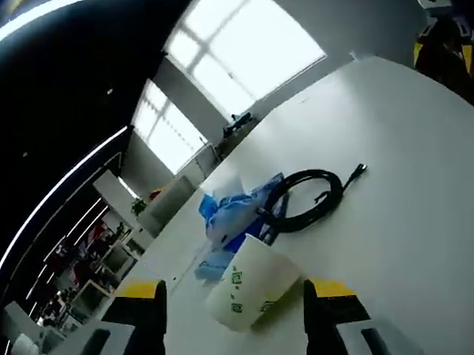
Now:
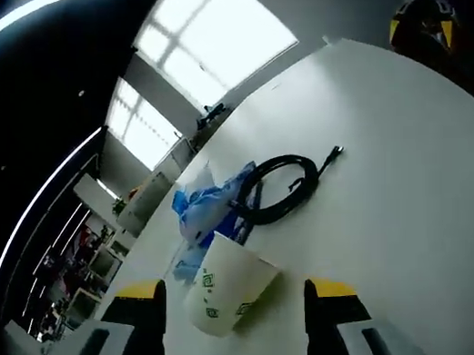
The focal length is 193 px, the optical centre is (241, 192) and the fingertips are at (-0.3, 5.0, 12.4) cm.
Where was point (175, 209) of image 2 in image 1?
[201, 212]
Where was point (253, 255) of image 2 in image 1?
[281, 257]
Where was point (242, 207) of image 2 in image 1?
[269, 215]
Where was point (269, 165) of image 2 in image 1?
[296, 178]
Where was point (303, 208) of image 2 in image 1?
[327, 219]
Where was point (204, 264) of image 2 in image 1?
[233, 262]
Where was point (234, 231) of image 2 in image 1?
[259, 236]
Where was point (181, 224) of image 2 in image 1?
[208, 227]
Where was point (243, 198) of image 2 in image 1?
[270, 206]
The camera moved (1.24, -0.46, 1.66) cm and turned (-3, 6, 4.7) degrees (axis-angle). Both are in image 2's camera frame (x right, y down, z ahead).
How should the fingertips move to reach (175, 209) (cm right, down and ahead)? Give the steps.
Match in image 1: (201, 212)
Lens distortion: small
Without the rotation = (201, 212) rotated by (3, -6, -4.7) degrees = (181, 206)
Disparity in x = 181 - 175 = 6 px, too small to triangulate
Estimated depth ≈ 33.8 cm
Right of the camera ≈ -12.2 cm
Down from the camera ≈ 3.1 cm
Offset = (right, down, depth) - fingertips = (-12.2, 3.1, 33.8) - (-0.3, 5.0, 12.4) = (-11.9, -1.9, 21.4) cm
Between the fingers? no
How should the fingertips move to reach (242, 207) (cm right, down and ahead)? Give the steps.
Match in image 1: (269, 215)
Lens distortion: small
Without the rotation = (269, 215) rotated by (3, -6, -4.7) degrees = (250, 203)
Disparity in x = 250 - 242 = 8 px, too small to triangulate
Estimated depth ≈ 26.7 cm
Right of the camera = (x - centre x) * depth / focal length = (242 - 241) * 26.7 / 193 = 0.1 cm
Down from the camera = (y - centre y) * depth / focal length = (207 - 192) * 26.7 / 193 = 2.1 cm
Offset = (right, down, depth) - fingertips = (0.1, 2.1, 26.7) - (-0.3, 5.0, 12.4) = (0.4, -2.9, 14.3) cm
Between the fingers? no
